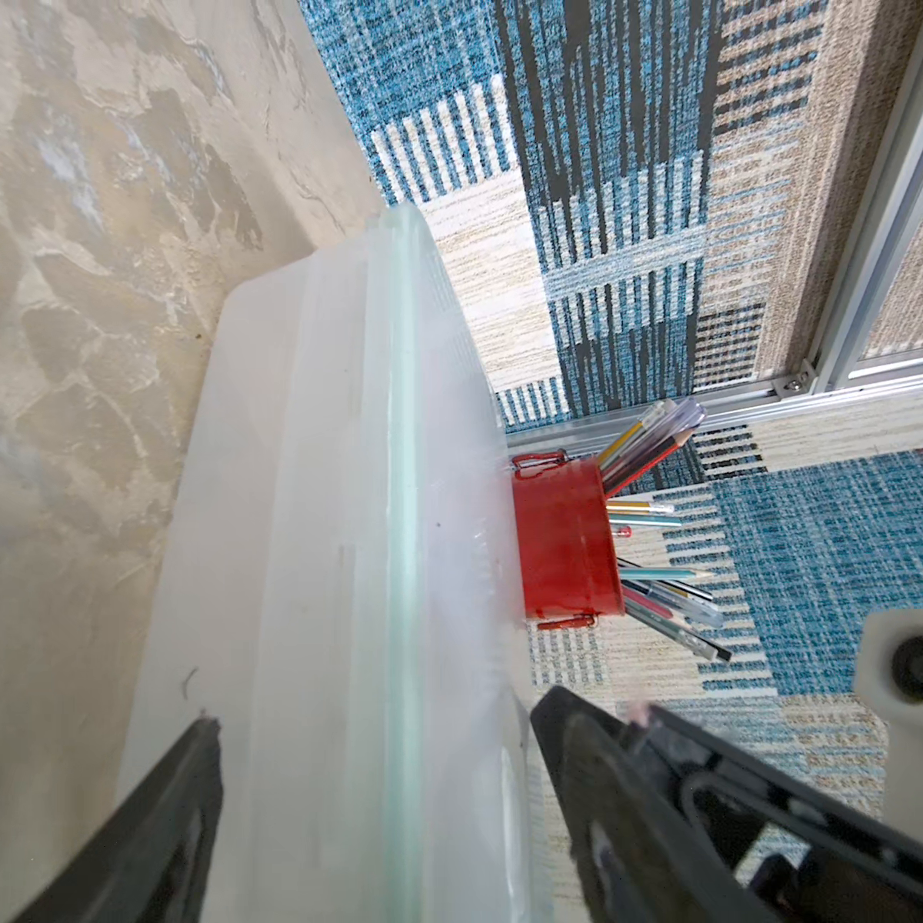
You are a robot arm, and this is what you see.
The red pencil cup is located twenty-two centimetres from the end effector's fingertips.
